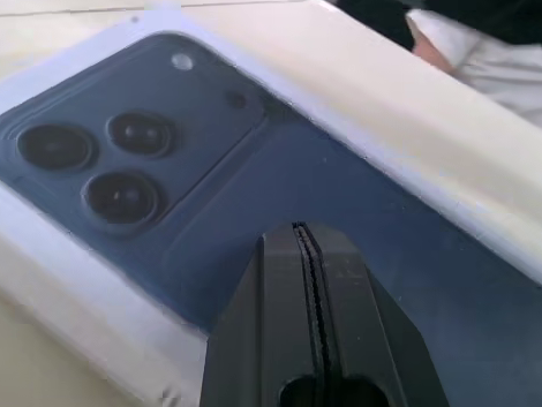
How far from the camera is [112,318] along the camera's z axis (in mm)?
84

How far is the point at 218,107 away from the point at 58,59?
0.047 meters

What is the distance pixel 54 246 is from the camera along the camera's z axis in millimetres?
89

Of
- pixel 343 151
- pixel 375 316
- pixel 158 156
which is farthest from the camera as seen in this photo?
pixel 343 151

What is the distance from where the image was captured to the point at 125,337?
0.083 meters

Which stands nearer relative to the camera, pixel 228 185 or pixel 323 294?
pixel 323 294

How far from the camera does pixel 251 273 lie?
0.078 m

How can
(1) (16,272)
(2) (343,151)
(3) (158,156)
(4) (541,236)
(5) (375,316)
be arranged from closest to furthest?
(5) (375,316) → (1) (16,272) → (3) (158,156) → (2) (343,151) → (4) (541,236)

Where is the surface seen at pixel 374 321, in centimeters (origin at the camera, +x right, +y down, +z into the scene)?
(1.5, 1.7, 6.6)

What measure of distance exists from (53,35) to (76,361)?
0.184 meters

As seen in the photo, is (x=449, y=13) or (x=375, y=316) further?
(x=449, y=13)

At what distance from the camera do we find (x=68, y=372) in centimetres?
10.2

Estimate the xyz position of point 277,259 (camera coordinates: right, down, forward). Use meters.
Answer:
(0.001, 0.009, 0.076)

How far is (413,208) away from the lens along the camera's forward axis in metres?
0.144

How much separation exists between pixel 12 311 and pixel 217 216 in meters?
0.055

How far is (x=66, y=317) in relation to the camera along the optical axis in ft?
0.284

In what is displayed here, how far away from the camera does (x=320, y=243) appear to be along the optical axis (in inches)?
3.18

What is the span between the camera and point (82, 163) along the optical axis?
101mm

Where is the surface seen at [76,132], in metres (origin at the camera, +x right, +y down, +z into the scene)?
(-0.046, -0.017, 0.105)

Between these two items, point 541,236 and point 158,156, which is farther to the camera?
point 541,236

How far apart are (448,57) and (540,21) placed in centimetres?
79.5

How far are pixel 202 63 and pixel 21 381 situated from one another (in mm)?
102
